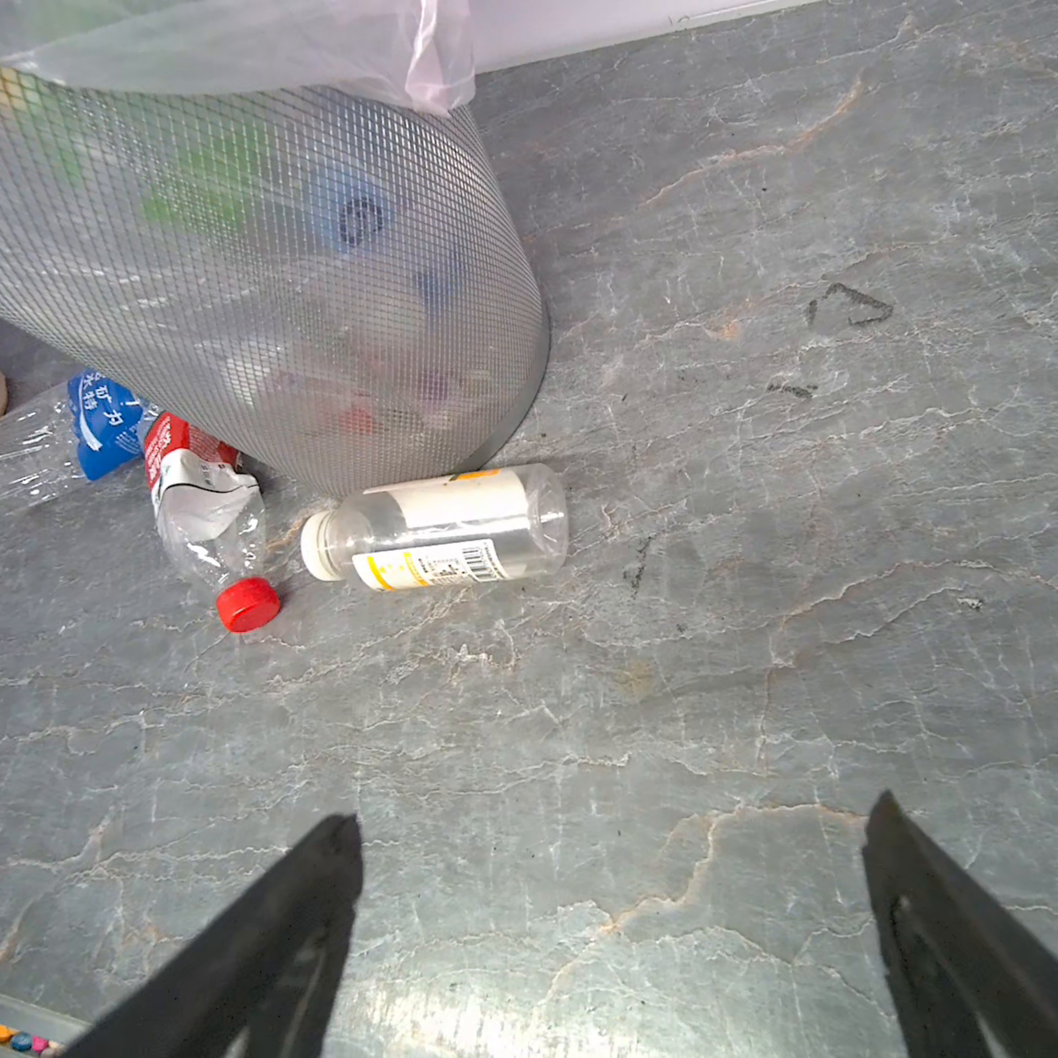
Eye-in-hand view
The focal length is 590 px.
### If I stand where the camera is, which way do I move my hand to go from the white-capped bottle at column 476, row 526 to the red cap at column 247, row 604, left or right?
left

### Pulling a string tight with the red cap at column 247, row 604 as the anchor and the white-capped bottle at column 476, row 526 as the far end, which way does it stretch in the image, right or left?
right

